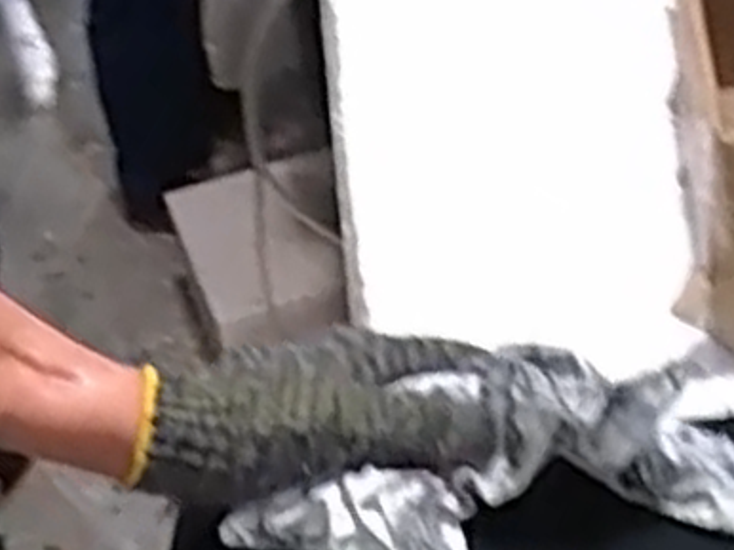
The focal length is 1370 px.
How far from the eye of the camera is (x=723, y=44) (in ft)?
2.385

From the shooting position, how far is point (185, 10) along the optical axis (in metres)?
2.334

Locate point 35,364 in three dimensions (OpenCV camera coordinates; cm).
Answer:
(-12.1, 3.3, 51.4)

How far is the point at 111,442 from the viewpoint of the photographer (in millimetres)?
516

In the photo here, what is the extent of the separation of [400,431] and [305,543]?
0.182ft

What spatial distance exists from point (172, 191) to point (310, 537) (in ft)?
5.879

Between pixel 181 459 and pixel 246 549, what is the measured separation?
4.3 centimetres

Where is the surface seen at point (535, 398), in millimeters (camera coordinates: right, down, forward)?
(63, 46, 509)

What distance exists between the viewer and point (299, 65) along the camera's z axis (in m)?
2.785

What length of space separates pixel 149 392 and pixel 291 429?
0.057 metres

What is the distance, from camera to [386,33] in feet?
4.233

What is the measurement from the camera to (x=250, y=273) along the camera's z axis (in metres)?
2.108

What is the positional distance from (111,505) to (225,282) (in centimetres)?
38.2

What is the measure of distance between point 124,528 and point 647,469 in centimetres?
154.6

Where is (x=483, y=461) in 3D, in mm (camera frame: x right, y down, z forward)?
(45, 71, 521)

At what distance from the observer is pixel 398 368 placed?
54.7 centimetres

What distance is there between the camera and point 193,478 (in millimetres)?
524

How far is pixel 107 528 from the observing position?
6.520 feet
